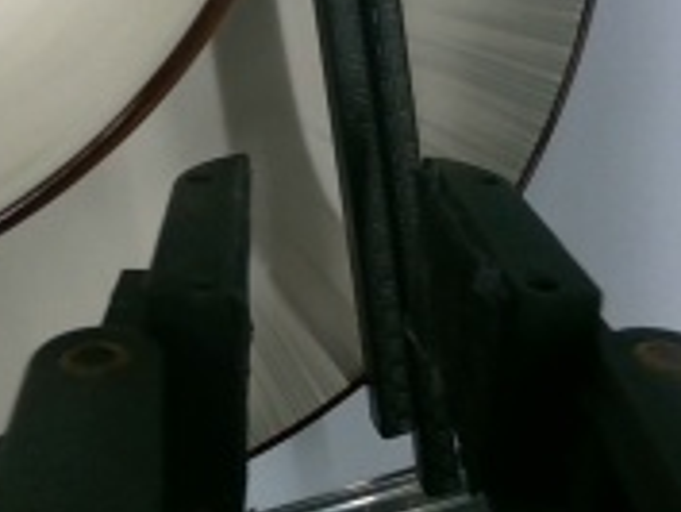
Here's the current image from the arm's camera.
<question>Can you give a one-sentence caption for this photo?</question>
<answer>A black gripper reaches over pale round dishware with dark brown rims.</answer>
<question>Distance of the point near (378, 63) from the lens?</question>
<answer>In this image, the depth of the point near (378, 63) is roughly 9.6 cm.</answer>
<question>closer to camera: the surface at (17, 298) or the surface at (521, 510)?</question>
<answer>Of the surface at (17, 298) and the surface at (521, 510), nearest the camera position is the surface at (521, 510).</answer>
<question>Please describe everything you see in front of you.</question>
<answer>My two black gripper fingers are open in the foreground, with two long, dark, textured bars running down between them. Behind them are pale round pieces that look like dishes with dark brown rims, against a light bluish-grey background. Something shiny and metallic shows at the bottom edge.</answer>
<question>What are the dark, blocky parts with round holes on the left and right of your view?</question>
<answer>My gripper's fingers</answer>
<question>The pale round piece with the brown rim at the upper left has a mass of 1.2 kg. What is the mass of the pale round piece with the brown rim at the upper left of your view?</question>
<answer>1.2 kg</answer>
